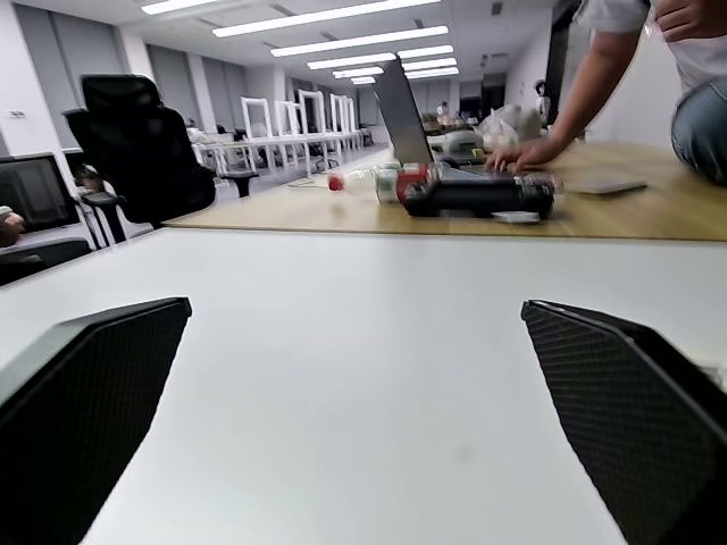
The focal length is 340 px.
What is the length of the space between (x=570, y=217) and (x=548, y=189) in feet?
0.168

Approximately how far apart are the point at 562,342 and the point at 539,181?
48.1 cm

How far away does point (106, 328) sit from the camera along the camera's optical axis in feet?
0.224

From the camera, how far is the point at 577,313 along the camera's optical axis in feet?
0.255

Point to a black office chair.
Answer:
(142, 142)

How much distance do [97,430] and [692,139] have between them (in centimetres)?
86.5

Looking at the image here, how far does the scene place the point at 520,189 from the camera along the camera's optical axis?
479 mm

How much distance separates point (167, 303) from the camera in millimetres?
90

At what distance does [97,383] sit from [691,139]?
86.6 centimetres

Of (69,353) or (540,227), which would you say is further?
(540,227)

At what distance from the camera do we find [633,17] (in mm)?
655

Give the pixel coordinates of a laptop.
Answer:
(407, 112)

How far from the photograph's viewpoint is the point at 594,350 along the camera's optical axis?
7.0 cm

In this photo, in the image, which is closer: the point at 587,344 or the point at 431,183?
the point at 587,344

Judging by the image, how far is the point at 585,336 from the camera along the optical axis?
7.3 cm

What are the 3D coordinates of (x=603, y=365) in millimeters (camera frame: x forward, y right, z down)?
(68, 47, 14)

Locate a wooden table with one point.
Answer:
(636, 210)

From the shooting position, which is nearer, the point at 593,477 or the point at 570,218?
the point at 593,477

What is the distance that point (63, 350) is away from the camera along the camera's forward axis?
0.060m

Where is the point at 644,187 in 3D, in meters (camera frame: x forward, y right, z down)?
(0.603, 0.490, -0.181)
